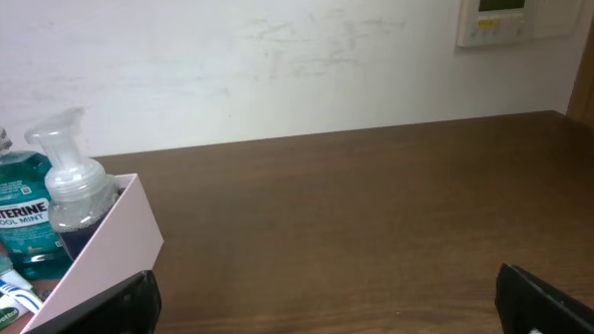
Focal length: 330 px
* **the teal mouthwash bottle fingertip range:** 34.4 centimetres.
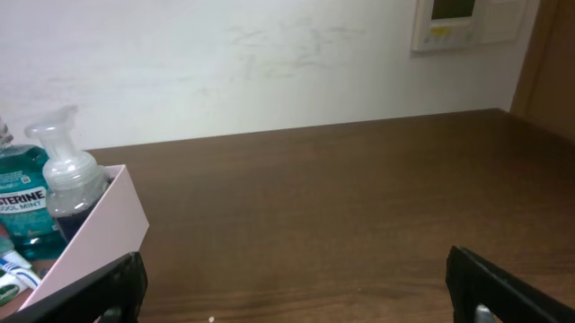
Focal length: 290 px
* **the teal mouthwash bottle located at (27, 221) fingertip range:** 34.4 centimetres.
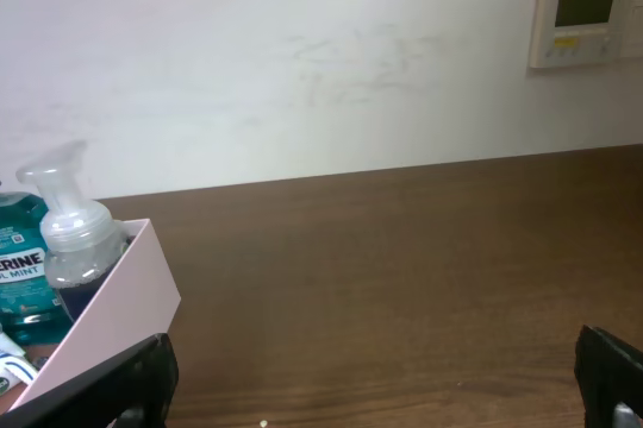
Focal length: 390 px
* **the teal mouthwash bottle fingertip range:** 34.4 centimetres.
